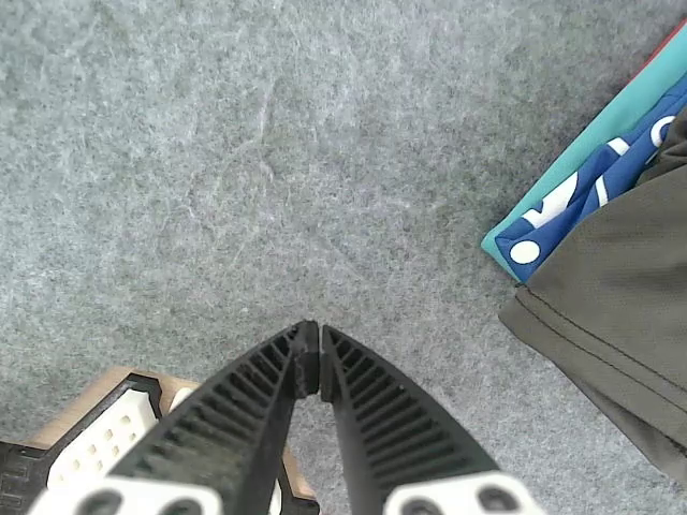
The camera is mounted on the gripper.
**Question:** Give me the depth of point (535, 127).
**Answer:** 22.4 cm

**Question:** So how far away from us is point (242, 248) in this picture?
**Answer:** 22.5 cm

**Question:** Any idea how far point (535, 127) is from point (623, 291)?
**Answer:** 8.4 cm

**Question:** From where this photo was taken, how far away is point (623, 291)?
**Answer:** 18.7 cm

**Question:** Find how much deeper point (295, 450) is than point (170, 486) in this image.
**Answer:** 17.8 cm

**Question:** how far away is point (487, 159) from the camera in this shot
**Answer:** 22.6 cm

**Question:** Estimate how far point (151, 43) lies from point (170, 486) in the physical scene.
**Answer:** 18.4 cm

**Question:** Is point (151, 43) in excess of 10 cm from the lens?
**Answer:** Yes

